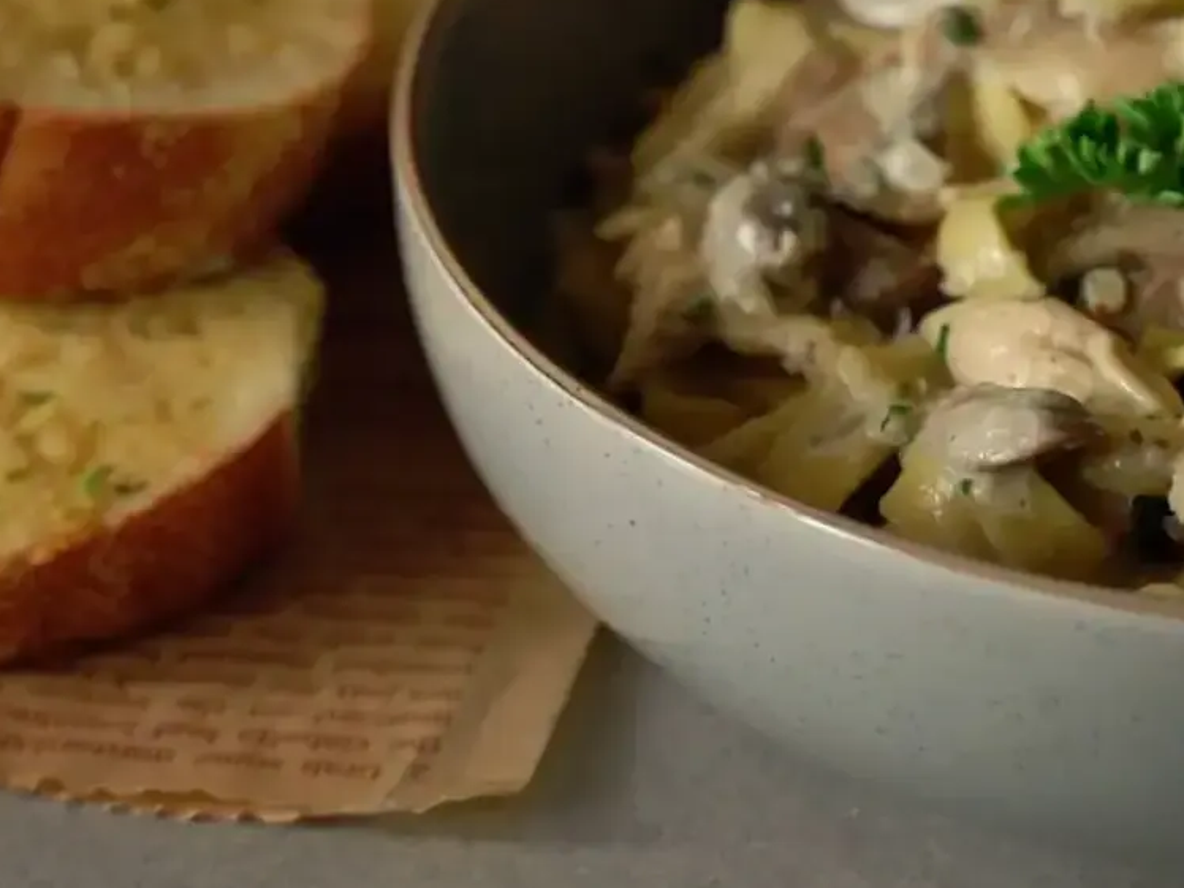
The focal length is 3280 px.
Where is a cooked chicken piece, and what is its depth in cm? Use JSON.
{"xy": [1045, 355], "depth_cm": 35.9}
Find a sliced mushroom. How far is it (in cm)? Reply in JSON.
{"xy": [1178, 241], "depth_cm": 37.2}
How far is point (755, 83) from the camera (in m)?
0.415
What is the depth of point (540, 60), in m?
0.426
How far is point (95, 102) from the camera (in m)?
0.402
